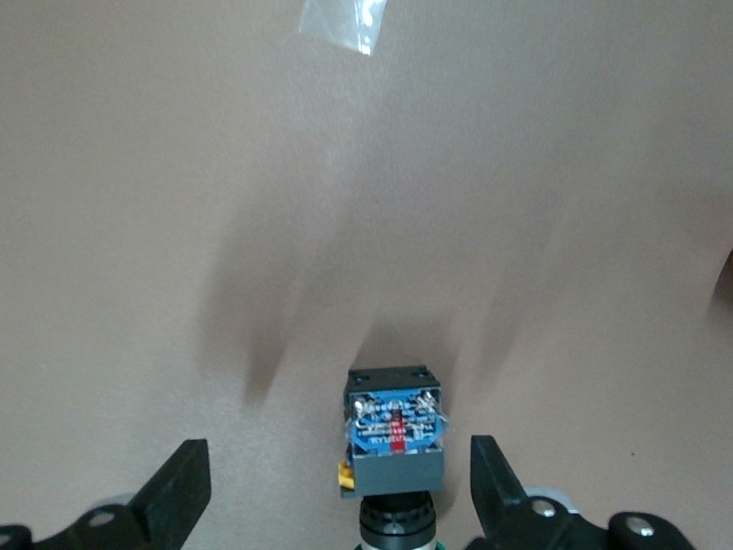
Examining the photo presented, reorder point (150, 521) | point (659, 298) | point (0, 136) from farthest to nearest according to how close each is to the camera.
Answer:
point (659, 298) > point (0, 136) > point (150, 521)

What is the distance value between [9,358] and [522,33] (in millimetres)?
237

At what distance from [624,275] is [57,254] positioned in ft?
0.746

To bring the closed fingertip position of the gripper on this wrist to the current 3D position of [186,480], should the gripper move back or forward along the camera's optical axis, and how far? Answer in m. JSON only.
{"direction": "back", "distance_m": 0.033}

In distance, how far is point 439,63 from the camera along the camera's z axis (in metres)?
0.173

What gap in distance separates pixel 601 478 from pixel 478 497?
84 mm

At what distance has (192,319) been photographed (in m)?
0.174

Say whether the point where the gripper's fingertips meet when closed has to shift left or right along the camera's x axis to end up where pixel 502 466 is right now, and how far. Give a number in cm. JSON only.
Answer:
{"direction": "right", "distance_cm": 4.9}

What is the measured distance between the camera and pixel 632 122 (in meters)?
0.181

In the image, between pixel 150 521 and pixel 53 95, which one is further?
pixel 53 95

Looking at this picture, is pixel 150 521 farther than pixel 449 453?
No

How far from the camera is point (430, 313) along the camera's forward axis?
18.1cm

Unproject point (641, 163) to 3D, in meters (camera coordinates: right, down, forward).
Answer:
(0.113, -0.048, 0.182)

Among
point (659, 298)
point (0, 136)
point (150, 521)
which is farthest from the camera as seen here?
point (659, 298)

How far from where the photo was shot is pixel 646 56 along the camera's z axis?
179 millimetres

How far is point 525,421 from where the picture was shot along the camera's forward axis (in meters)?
0.188

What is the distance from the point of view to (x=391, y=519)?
0.160 metres

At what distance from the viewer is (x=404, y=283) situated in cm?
17.9

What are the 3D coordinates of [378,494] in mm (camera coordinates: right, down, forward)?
(3, 77, 159)

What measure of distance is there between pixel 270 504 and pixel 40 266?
0.428ft

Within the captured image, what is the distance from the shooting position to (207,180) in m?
0.170

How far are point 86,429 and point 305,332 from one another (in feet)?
0.309

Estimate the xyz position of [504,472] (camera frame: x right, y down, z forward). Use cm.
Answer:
(3.8, 5.4, 12.4)

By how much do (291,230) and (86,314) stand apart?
8.6 cm

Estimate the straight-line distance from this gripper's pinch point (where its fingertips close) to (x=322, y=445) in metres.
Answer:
0.021

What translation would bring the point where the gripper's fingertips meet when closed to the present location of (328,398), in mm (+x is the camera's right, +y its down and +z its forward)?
(-7, -14, 17)
